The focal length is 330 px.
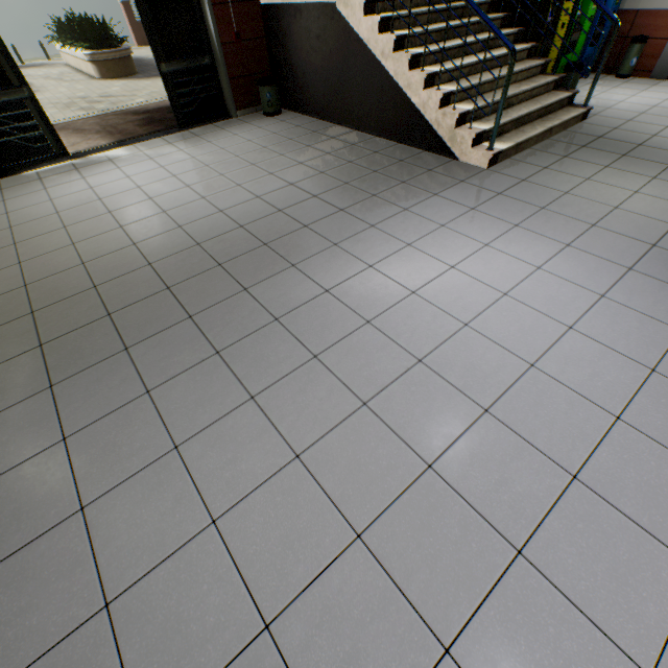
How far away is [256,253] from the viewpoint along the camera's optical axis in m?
3.25

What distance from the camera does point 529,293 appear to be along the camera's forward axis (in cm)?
262

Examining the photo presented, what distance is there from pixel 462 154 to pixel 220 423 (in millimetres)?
4466

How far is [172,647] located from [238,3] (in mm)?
8269

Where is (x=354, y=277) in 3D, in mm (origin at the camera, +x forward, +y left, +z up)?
(2900, -177, 494)

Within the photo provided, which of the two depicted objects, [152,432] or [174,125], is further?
[174,125]

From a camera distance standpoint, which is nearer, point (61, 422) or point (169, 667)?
point (169, 667)

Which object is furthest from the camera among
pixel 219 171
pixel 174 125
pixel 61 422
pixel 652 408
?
pixel 174 125

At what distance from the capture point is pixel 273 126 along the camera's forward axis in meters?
6.09

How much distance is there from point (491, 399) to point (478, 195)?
2744 millimetres

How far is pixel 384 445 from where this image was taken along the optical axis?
1.85 metres

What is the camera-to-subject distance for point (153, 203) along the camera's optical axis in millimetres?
4172

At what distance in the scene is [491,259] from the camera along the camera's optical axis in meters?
2.96

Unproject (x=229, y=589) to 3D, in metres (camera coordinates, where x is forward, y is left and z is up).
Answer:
(1.45, 0.45, -1.11)

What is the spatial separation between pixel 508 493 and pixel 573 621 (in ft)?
1.59

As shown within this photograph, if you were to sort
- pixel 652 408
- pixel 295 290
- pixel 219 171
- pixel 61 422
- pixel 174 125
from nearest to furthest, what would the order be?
pixel 652 408 → pixel 61 422 → pixel 295 290 → pixel 219 171 → pixel 174 125

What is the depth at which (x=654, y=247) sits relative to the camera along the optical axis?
293 cm

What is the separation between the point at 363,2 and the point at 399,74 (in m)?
1.01

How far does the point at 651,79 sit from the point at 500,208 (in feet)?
22.3

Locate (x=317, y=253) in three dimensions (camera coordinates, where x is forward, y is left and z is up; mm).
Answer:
(3188, 154, 772)

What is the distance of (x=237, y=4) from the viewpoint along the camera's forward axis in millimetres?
5738

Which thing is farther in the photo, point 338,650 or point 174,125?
point 174,125

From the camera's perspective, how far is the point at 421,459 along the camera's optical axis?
5.84 ft
